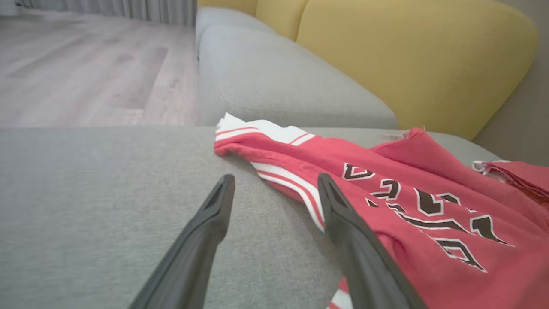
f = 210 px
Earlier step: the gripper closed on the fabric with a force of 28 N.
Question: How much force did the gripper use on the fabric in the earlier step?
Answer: It used a force of 28 N.

Question: Where along the depth axis is the spot at pixel (x=103, y=22), counting from the camera, in inches? Return JSON.
Answer: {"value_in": 85.5}

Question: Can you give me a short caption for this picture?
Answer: A dark gripper reaches toward a crumpled red garment on a grey and yellow sofa.

Question: What distance is there between the point at pixel (x=429, y=223) and the spot at pixel (x=103, y=22), in inches? Return JSON.
Answer: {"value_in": 127.1}

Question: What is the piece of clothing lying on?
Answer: It is lying on the grey seat of a sofa.

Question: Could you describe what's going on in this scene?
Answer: A red garment with white striped trim and black-and-white lettering lies crumpled on a grey sofa with yellow back cushions. Two dark gripper fingers reach in from the bottom of the view, close to the fabric. A pale wood-look floor can be seen in the background.

Question: How far away from the viewer does the point at pixel (x=429, y=223) sit, in inches? Return JSON.
Answer: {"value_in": 7.8}

Question: farther from camera: the spot at pixel (x=182, y=57) than the spot at pixel (x=485, y=140)? Return JSON.
Answer: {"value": true}

